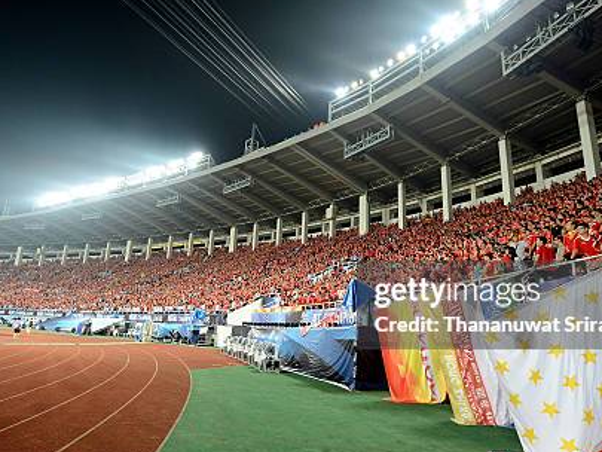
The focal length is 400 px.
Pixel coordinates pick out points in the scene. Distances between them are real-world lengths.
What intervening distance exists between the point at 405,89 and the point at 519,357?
17641 millimetres

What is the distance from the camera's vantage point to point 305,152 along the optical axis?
25.6 meters

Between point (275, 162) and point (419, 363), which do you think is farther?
point (275, 162)

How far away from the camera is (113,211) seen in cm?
4021

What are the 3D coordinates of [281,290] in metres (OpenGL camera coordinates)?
(-1.32, -4.25, -26.19)

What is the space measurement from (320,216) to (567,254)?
1120 inches

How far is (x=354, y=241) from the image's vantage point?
28192 mm

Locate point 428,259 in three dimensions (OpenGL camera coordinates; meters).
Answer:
(5.00, -1.32, -16.07)

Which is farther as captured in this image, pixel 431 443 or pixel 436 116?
pixel 436 116

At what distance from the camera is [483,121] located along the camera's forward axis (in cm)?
2033

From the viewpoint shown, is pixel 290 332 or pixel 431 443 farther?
pixel 290 332

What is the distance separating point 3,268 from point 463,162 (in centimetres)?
5860

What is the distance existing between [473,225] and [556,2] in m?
9.81

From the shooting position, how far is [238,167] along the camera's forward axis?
2925 cm

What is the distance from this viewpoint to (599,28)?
15.2m

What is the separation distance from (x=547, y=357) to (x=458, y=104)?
703 inches

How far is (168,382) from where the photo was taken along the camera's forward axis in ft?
33.2

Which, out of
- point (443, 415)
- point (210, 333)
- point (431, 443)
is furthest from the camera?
point (210, 333)

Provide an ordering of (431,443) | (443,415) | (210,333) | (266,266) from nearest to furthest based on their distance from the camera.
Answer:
(431,443) → (443,415) → (210,333) → (266,266)

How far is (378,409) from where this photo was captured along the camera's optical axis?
7.23m

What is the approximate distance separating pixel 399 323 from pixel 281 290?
1820 centimetres

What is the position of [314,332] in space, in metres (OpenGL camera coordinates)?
(0.36, -3.04, -11.45)

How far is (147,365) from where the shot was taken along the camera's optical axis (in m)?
13.7
